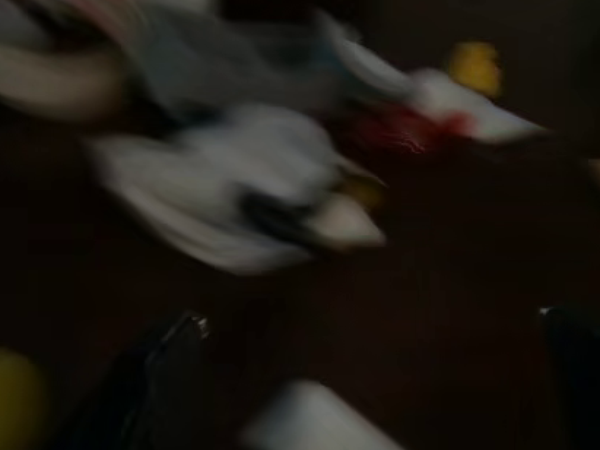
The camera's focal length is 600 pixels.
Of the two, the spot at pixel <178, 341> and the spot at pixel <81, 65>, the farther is the spot at pixel <81, 65>.
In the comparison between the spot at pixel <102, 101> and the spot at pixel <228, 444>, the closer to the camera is the spot at pixel <228, 444>.
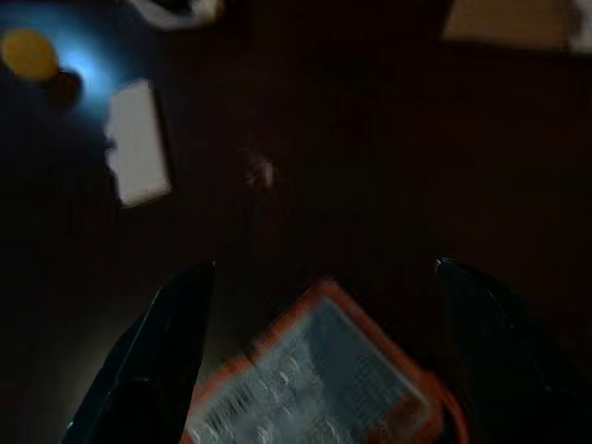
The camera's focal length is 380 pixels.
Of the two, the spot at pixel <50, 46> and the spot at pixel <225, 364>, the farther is the spot at pixel <50, 46>.
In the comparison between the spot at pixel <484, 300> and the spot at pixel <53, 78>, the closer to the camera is the spot at pixel <484, 300>.
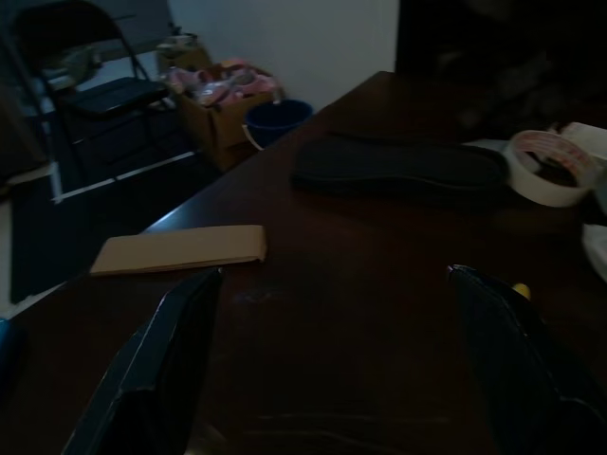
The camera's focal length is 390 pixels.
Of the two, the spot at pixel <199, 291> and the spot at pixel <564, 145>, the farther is the spot at pixel <564, 145>.
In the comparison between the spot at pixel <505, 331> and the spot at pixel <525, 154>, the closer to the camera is the spot at pixel <505, 331>.
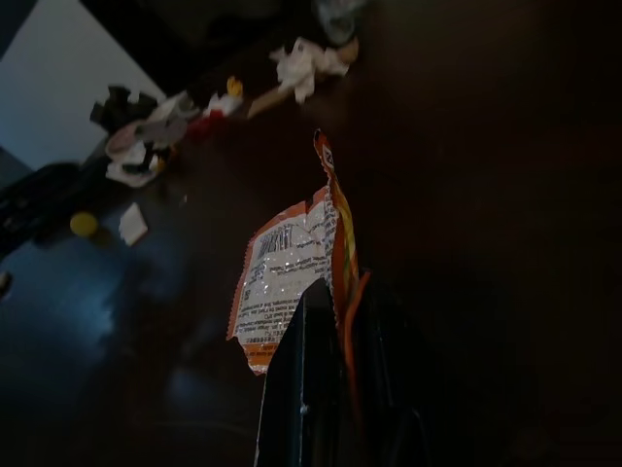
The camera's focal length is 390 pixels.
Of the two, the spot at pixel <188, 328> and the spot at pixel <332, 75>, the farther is the spot at pixel <332, 75>.
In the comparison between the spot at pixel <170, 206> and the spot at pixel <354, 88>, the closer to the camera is the spot at pixel <354, 88>.
